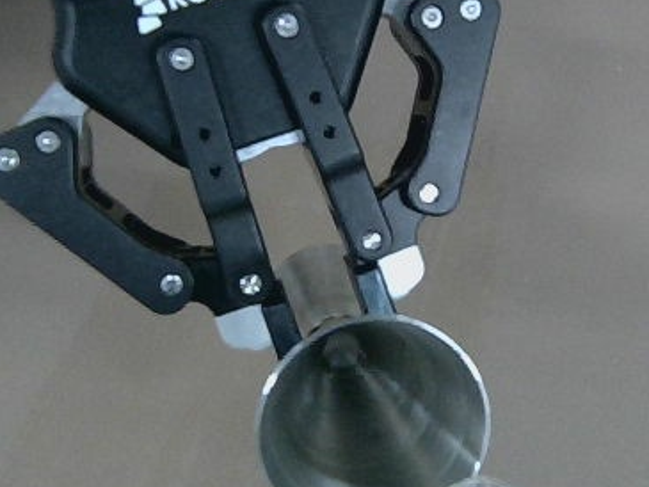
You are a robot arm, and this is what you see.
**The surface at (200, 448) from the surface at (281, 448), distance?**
20.5 centimetres

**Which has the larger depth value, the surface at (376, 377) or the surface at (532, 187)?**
the surface at (532, 187)

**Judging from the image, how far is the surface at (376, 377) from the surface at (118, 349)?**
19.8 centimetres

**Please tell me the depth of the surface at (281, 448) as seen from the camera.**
16.2 centimetres

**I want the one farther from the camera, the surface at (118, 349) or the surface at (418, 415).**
the surface at (118, 349)

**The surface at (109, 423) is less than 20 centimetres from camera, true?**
no

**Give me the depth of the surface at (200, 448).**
35.7 centimetres

